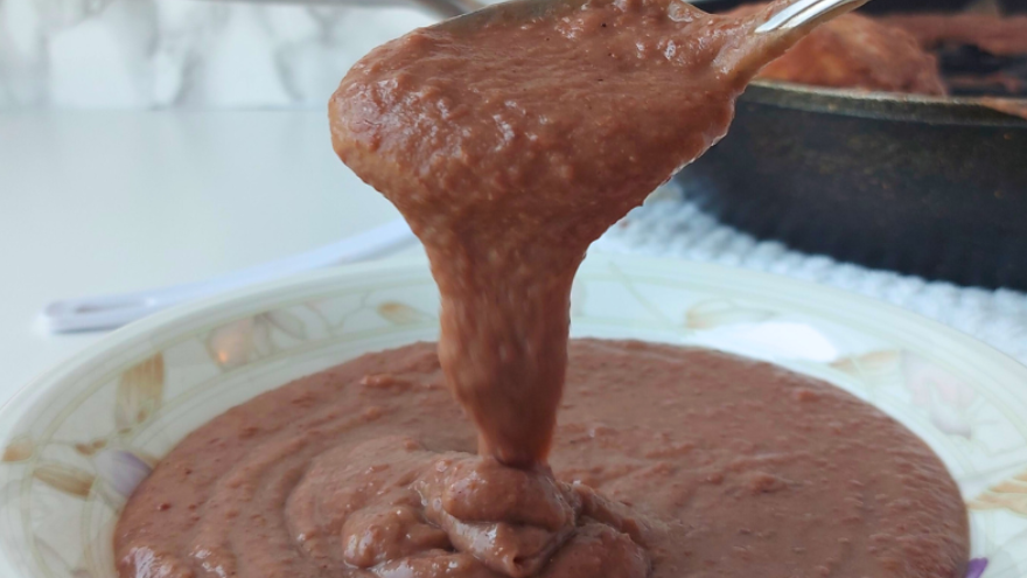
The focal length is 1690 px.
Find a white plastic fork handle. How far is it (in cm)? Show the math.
Position in the image: (238, 279)
Edges: (49, 325), (413, 237)
Size in pixels = √((413 − 49)² + (325 − 237)²) = 374 px
Physical size ≈ 9.0 cm
Distance = focal length × physical size / size in pixels = 1690 × 9.0 / 374 = 40.7 cm
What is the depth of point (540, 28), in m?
0.301
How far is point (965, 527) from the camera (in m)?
0.310
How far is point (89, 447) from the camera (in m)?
0.312
